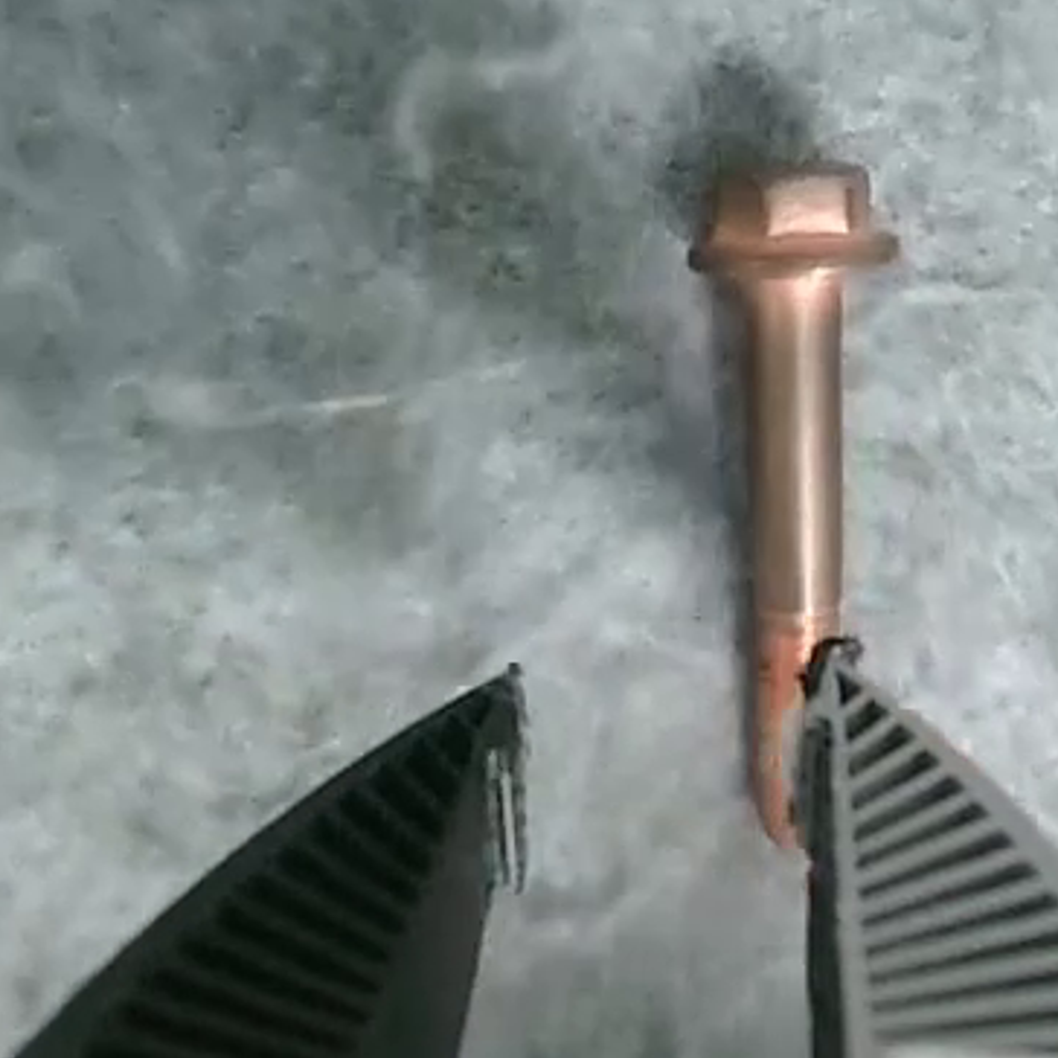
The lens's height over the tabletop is 13.7cm.
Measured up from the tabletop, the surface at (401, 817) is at 3.1cm.
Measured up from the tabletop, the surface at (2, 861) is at 0.0cm.
